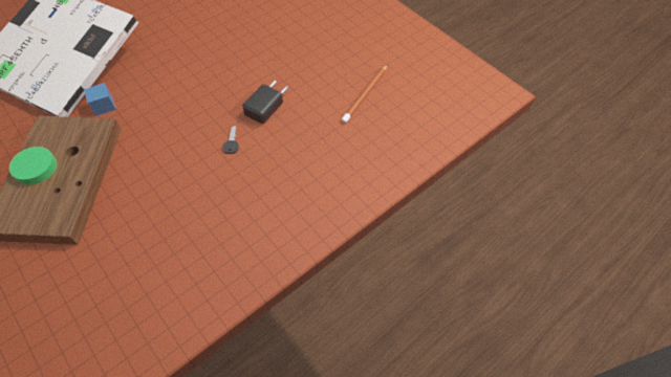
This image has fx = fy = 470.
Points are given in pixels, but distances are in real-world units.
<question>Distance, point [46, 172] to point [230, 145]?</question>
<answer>8.1 inches</answer>
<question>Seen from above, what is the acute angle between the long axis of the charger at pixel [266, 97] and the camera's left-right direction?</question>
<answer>59 deg</answer>
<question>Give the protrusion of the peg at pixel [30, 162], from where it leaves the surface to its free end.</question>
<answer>0.4 inches</answer>
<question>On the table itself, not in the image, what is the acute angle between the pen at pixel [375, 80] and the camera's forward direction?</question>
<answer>30 deg</answer>
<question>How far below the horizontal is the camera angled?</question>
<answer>58 deg</answer>
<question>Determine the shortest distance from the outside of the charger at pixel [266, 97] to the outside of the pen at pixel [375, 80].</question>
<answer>3.2 inches</answer>
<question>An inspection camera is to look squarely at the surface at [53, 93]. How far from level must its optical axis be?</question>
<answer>77 deg</answer>
